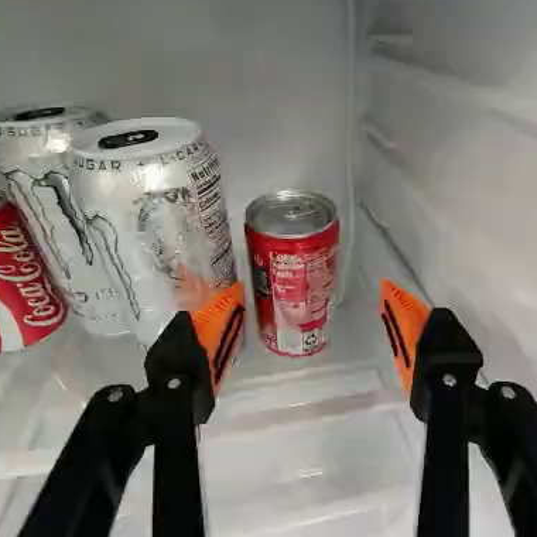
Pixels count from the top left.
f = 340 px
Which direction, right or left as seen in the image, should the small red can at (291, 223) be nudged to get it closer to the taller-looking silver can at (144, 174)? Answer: left
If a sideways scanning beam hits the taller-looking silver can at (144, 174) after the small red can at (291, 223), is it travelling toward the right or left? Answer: left
